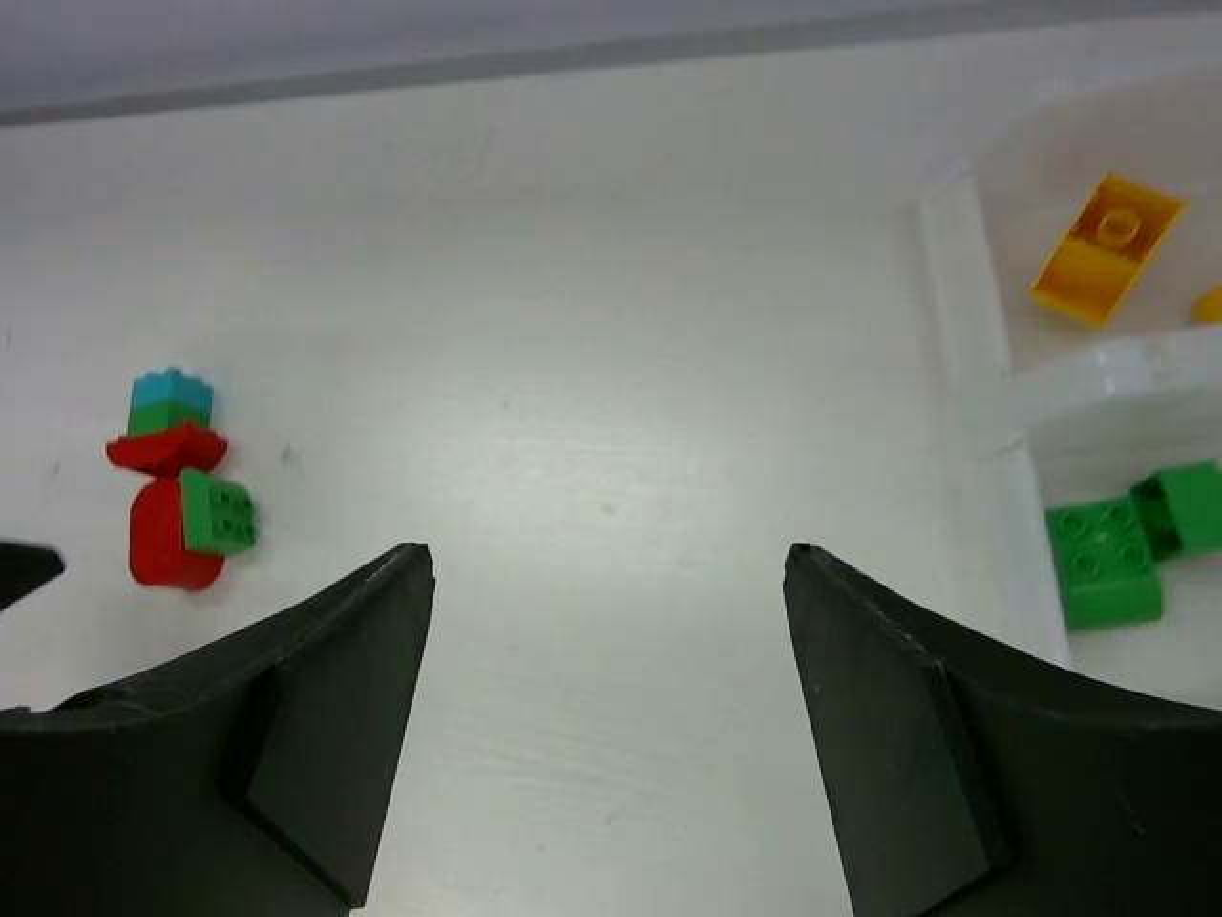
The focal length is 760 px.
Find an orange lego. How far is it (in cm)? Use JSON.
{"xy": [1127, 218], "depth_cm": 29.2}
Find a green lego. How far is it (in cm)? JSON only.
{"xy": [1100, 549], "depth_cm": 28.1}
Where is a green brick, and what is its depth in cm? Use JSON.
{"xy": [218, 511], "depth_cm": 41.7}
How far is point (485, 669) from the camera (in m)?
0.37
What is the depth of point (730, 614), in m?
0.34
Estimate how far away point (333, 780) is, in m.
0.10
